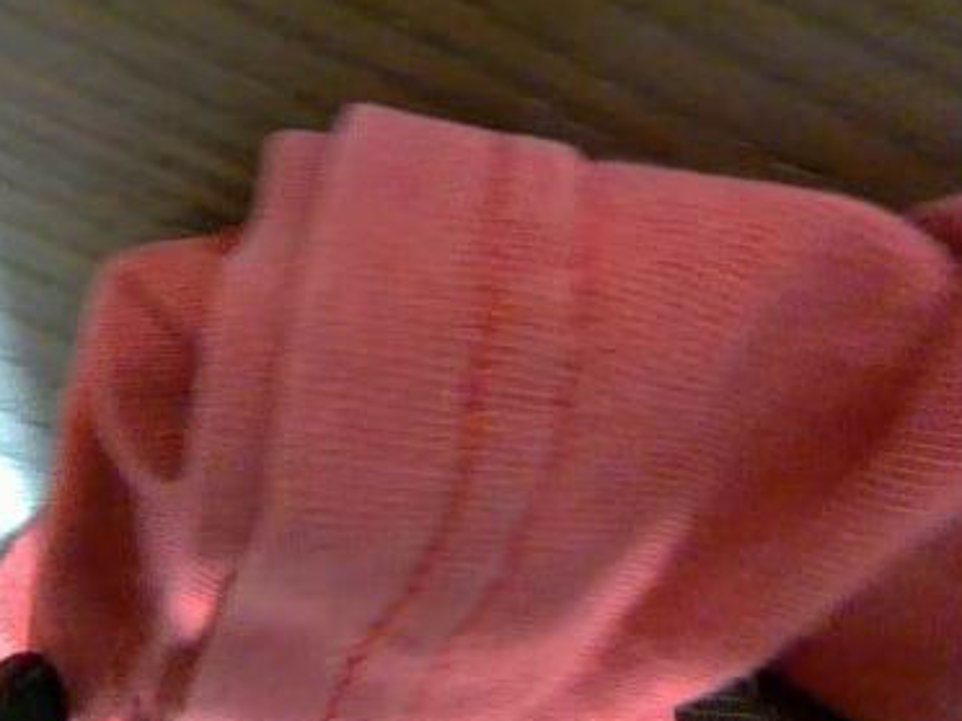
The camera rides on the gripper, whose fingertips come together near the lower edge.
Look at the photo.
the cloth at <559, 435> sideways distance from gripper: 1.5 cm to the right
